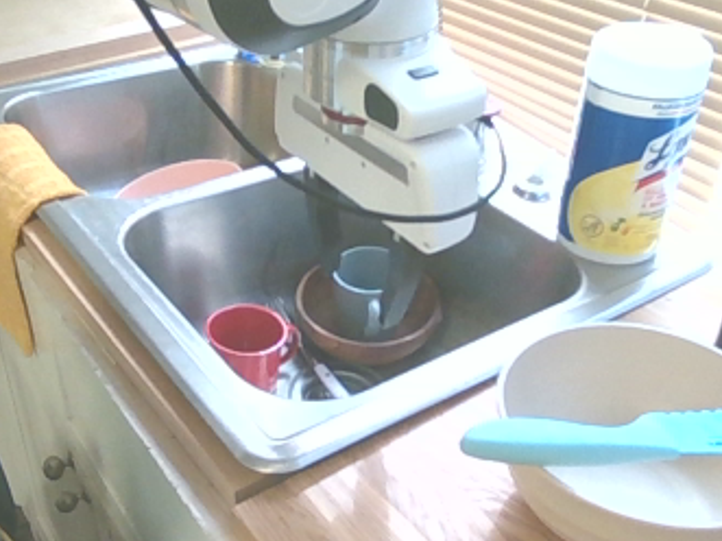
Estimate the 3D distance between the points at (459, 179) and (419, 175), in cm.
2.8
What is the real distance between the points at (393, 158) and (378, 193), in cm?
3.2
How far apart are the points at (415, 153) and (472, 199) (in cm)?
5.4
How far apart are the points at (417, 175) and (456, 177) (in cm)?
2.6
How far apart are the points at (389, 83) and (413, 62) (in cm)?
2.8
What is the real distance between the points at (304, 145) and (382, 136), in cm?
12.2
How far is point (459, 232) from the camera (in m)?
0.55
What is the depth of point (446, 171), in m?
0.53
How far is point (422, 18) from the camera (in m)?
0.53
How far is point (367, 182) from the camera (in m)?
0.59
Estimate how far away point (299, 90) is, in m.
0.63
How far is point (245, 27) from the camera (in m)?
0.46
